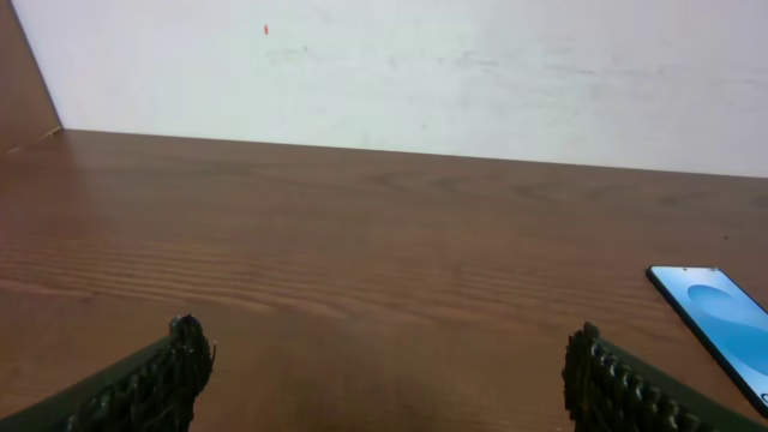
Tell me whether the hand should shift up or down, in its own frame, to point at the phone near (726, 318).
Down.

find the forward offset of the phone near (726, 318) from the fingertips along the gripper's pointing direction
About 190 millimetres.

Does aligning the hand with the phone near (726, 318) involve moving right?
yes

